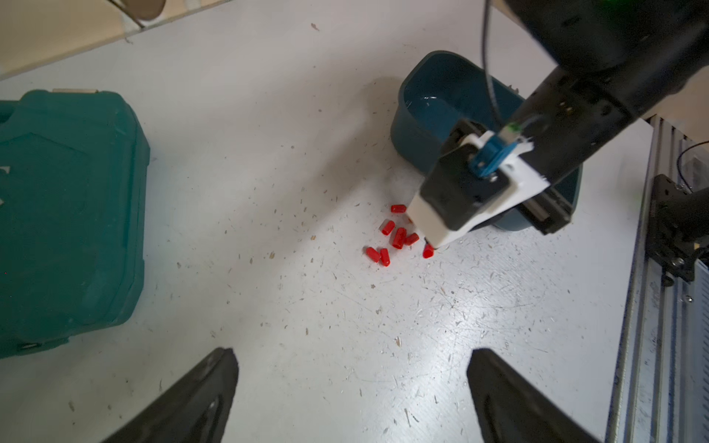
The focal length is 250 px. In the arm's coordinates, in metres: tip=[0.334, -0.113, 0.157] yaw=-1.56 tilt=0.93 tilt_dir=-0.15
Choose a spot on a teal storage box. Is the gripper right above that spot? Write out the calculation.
Teal storage box: pixel (75, 150)
Spot straight below the gripper: (320, 351)
Offset right in the picture ≈ -0.203 m
Offset up in the picture ≈ 0.134 m
Picture right, in the arm's axes = (cos(yaw), sin(yaw)) = (cos(-1.56), sin(-1.56)) = (0.011, -1.000)
Picture up, in the arm's axes = (-sin(yaw), cos(yaw)) = (1.000, 0.011)
Move = offset right × picture right + offset up × picture up = -0.203 × (0.011, -1.000) + 0.134 × (1.000, 0.011) = (0.132, 0.204) m
New position = tip + move = (0.334, -0.113) + (0.132, 0.204) = (0.466, 0.091) m
Distance to move = √(0.132² + 0.204²) = 0.243 m
Lined up (within 0.02 m)? 0.243 ≥ 0.02, so no
